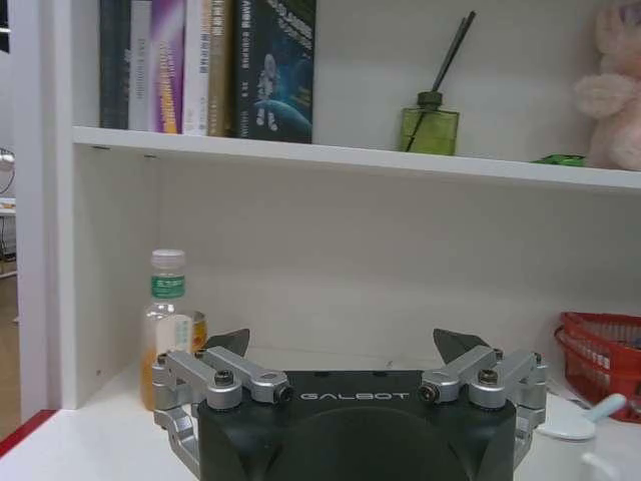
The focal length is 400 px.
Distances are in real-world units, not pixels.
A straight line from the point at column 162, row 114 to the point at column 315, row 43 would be 0.290 m long.
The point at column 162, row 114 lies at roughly 0.497 m from the camera.
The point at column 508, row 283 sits 0.697 m from the camera.
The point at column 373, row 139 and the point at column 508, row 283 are 0.348 m apart.
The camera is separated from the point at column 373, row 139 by 0.664 m.
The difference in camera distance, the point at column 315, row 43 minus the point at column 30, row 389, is -0.102 m.
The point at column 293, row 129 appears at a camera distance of 0.588 m.
